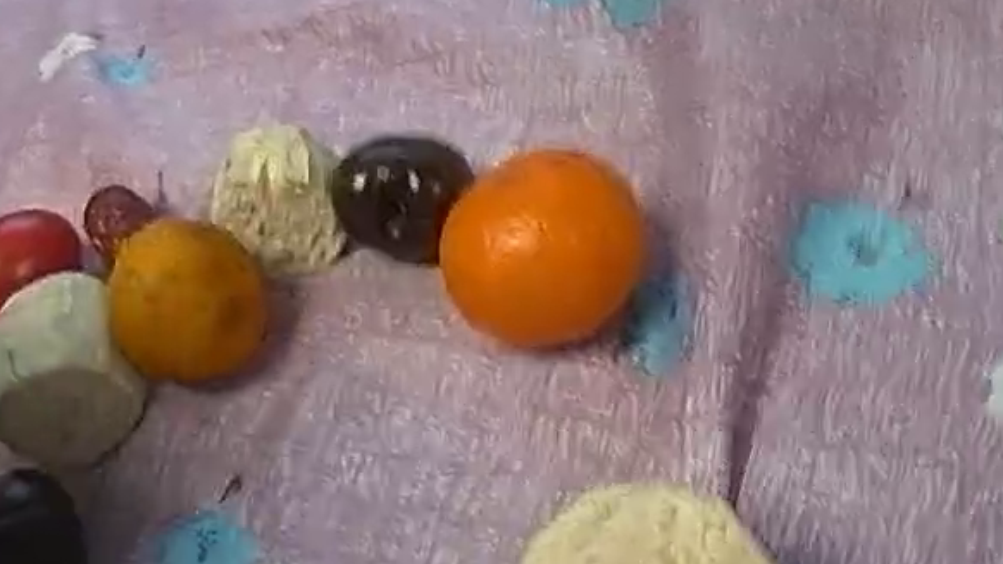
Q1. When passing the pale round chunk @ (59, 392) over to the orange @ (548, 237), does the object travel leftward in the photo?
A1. no

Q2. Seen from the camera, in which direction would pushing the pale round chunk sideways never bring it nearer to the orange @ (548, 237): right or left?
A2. left

